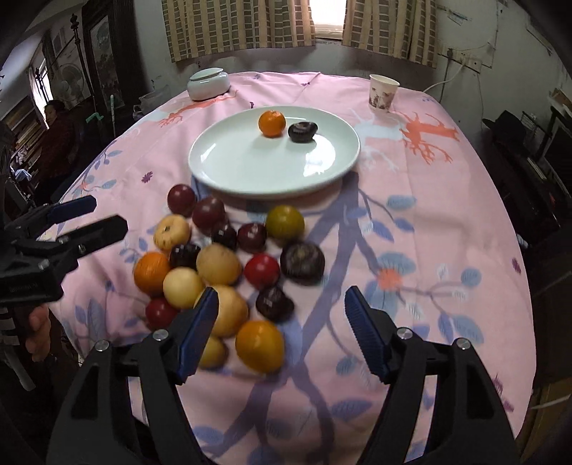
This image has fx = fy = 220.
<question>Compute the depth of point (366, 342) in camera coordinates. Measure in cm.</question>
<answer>8.2 cm.</answer>
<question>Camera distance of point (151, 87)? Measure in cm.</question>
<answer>123.0 cm.</answer>
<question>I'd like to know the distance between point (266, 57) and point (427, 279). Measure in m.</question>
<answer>1.340 m.</answer>
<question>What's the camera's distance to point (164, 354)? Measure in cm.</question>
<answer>6.4 cm.</answer>
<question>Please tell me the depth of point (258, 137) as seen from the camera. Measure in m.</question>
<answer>0.356 m.</answer>
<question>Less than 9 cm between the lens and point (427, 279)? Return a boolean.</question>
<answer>False</answer>
